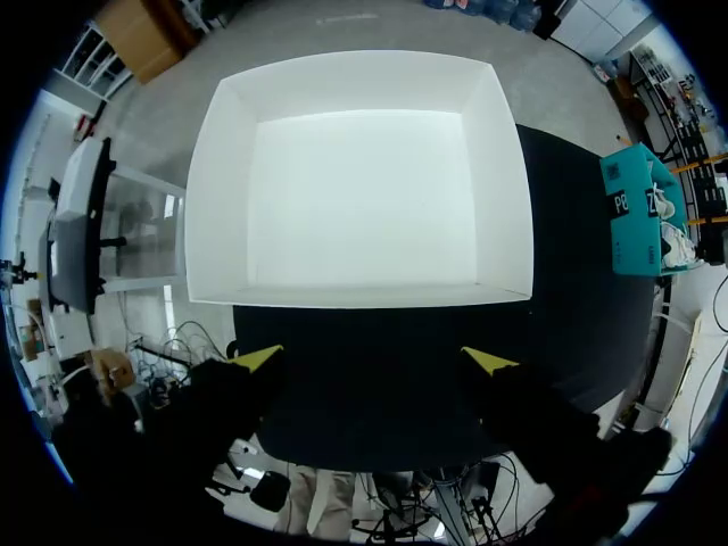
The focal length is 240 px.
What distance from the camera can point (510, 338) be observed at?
352 mm

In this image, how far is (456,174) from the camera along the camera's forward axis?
34.4 cm

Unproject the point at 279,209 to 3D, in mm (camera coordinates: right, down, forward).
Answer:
(-140, -91, 349)

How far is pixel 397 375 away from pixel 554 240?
14.77 inches

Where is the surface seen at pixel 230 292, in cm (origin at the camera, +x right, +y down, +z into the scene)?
(-18.8, 3.3, 28.6)

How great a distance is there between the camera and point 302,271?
0.351 metres

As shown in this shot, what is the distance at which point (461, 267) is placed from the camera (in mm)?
349

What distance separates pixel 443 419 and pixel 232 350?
1206 millimetres

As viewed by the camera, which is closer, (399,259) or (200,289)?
(200,289)

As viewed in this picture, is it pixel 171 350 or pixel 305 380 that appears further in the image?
pixel 171 350

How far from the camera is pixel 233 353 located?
3.731ft

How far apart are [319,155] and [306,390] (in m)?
0.389

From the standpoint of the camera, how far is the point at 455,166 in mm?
343

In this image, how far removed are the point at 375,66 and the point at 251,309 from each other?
423 mm

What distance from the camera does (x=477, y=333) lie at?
1.157 ft

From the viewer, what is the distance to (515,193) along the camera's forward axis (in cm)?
23.0

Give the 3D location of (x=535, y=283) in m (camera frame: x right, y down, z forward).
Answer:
(0.294, 0.027, 0.349)

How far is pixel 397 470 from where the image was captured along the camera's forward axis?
36.4cm

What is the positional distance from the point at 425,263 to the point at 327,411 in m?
0.302

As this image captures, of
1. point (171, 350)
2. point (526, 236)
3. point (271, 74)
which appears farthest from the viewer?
point (171, 350)

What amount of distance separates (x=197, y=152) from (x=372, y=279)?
30.2 centimetres

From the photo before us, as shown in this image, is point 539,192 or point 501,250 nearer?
point 501,250

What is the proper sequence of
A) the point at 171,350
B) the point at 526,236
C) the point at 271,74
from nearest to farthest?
1. the point at 526,236
2. the point at 271,74
3. the point at 171,350
